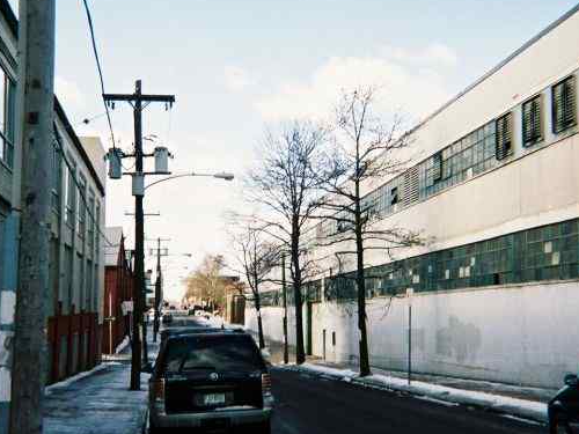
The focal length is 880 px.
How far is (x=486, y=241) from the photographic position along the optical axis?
30.6 m

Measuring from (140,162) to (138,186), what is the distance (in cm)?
124

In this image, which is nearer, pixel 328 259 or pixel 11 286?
pixel 11 286

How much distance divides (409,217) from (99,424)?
83.2 feet

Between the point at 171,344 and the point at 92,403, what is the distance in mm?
8351

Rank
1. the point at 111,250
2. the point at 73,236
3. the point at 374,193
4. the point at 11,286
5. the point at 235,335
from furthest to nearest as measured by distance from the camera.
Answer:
the point at 111,250 → the point at 374,193 → the point at 73,236 → the point at 235,335 → the point at 11,286

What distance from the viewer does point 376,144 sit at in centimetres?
3564

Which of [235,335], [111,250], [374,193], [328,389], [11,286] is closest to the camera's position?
[11,286]

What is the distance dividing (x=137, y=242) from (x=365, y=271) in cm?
2171

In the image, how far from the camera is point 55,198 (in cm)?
3039

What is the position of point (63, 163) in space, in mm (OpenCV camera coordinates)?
(-8261, -1943, 32106)

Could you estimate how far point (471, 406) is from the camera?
2105 centimetres

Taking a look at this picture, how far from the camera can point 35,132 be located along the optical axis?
706 centimetres

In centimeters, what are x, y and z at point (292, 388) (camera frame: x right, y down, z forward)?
(9, 555, 2854)

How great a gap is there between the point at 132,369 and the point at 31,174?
18.9 meters

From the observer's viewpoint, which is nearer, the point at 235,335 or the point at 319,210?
the point at 235,335

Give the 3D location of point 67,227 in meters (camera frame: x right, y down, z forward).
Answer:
(-8.40, 0.40, 33.32)

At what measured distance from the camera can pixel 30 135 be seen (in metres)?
7.05

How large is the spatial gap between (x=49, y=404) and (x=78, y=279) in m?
17.8

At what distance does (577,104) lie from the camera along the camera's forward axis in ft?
80.4

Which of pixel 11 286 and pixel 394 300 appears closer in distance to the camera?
pixel 11 286

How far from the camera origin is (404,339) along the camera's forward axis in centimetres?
3904

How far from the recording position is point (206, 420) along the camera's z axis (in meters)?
12.7
